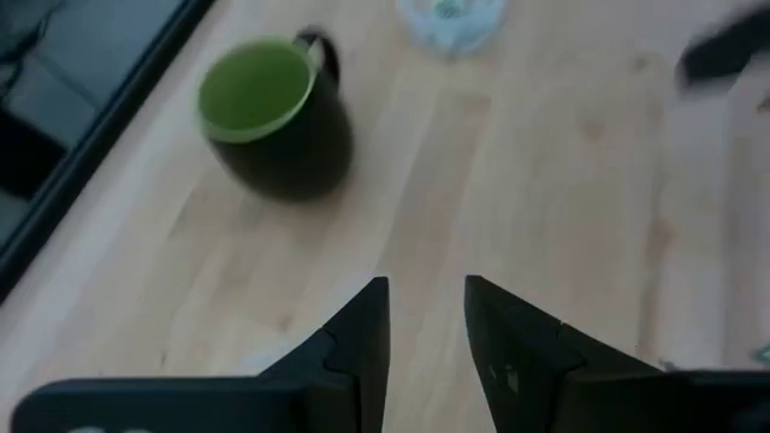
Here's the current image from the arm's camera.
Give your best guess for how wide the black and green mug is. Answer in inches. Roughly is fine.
approx. 4 inches

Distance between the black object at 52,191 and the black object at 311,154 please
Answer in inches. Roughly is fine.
approx. 11 inches

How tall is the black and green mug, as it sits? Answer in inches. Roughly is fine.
approx. 4 inches

